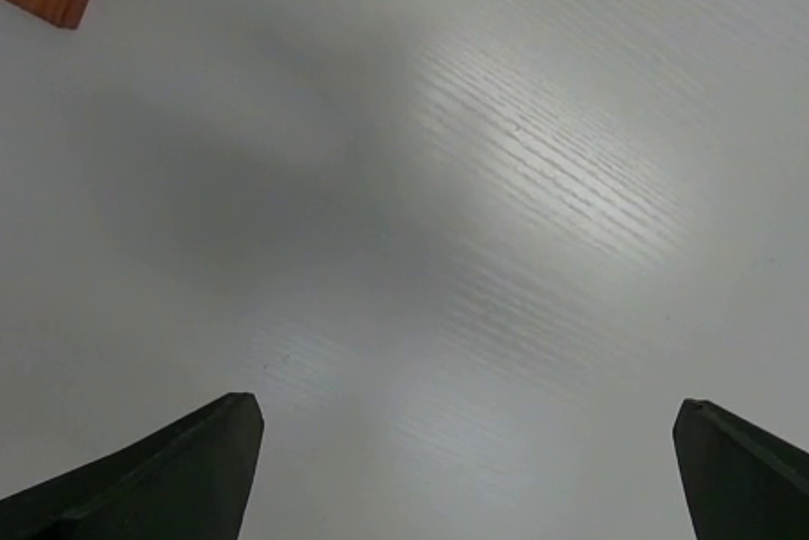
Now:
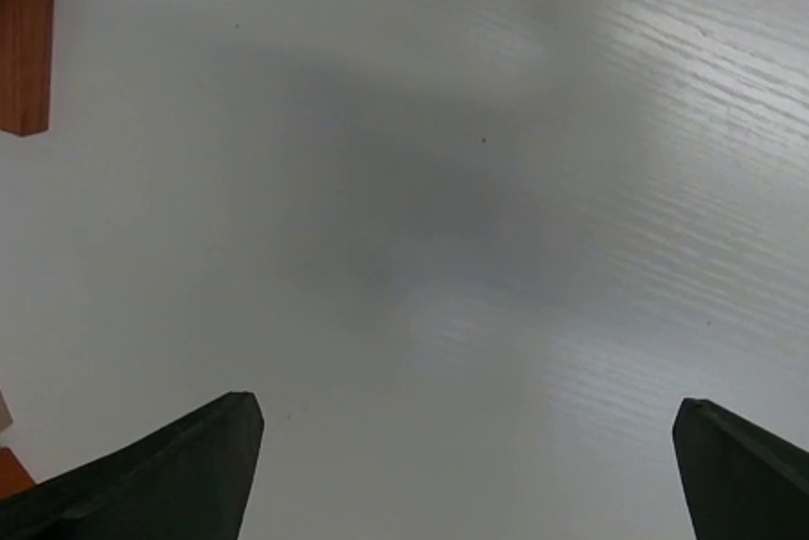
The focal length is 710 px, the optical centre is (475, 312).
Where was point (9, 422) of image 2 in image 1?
out of view
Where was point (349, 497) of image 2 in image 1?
[306, 462]
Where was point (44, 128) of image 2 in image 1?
[74, 28]
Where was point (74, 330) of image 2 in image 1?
[39, 248]
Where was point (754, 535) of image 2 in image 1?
on the gripper
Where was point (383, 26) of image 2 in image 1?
[455, 14]
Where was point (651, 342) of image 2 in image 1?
[619, 336]
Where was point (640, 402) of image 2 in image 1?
[599, 389]
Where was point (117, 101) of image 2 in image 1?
[169, 20]
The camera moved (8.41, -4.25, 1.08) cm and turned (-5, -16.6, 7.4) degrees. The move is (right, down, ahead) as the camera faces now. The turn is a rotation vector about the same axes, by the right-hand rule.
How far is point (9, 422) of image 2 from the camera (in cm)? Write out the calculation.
Match in image 1: out of view, so can't triangulate
Depth by eye ≈ 32.9 cm
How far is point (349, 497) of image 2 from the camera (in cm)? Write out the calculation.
Match in image 1: (306, 462)
Lens distortion: small
Without the rotation = (306, 462) rotated by (5, 16.6, -7.4) degrees = (531, 402)
Parallax in x = 531 - 349 = 182 px
Pixels from centre = 531 - 475 = 56 px
Depth = (focal length × move right - pixels from centre × move ahead) / parallax = (710 × 8.41 - 56 × 1.08) / 182 = (5971.1 - 60.48) / 182 = 5910.62 / 182 = 32.5 cm
